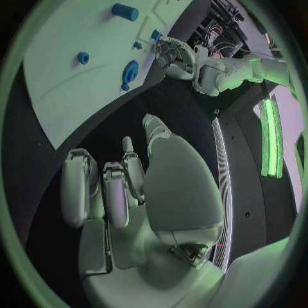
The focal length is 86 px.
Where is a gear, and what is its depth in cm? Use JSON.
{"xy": [131, 71], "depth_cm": 20.0}
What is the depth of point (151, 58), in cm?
25.2
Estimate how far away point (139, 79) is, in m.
0.304
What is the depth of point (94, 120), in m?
0.229
